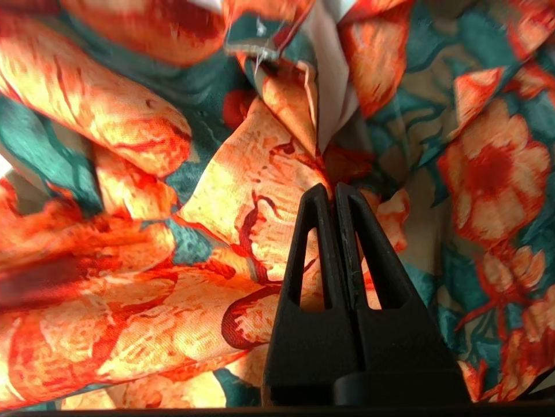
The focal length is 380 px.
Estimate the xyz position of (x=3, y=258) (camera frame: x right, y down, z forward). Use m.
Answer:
(-0.118, 0.022, 0.167)

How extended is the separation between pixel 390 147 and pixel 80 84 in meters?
0.157

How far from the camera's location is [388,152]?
21.3 centimetres

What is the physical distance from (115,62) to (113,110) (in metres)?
0.026

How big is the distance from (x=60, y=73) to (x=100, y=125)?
0.99 inches

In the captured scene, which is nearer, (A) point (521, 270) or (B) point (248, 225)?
(B) point (248, 225)

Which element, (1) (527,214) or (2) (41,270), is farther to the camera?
(1) (527,214)

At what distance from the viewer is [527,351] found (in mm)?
263

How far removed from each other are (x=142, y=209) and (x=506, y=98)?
10.14 inches

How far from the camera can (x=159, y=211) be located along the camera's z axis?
18.3 centimetres

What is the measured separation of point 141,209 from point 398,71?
6.22 inches

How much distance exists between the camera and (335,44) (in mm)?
168

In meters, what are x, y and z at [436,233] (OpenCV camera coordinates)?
(0.100, 0.015, 0.231)

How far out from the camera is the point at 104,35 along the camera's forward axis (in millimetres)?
175

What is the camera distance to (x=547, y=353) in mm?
274

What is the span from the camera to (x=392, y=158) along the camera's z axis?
0.706 feet

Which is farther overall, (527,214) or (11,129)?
(527,214)

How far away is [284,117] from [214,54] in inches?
2.35

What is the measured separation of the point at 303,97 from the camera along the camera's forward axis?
15.2cm

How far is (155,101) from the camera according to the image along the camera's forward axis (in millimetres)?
171

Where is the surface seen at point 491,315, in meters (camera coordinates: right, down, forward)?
(0.148, 0.074, 0.249)
